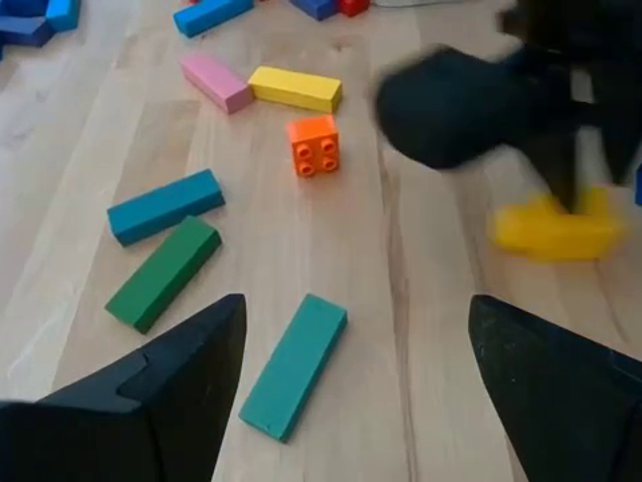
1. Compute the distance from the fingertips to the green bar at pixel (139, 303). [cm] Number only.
17.2
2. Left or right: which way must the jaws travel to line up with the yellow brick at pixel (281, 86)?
left
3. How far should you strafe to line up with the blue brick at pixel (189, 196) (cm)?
9.4 to the left
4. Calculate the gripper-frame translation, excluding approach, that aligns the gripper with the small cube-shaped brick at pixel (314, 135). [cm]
1.2 to the left, 2.6 up
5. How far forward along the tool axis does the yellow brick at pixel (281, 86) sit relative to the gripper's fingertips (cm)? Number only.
26.3
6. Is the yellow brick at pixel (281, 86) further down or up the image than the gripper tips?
up
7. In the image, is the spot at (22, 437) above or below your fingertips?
below
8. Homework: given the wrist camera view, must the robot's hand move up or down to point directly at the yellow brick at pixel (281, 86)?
up
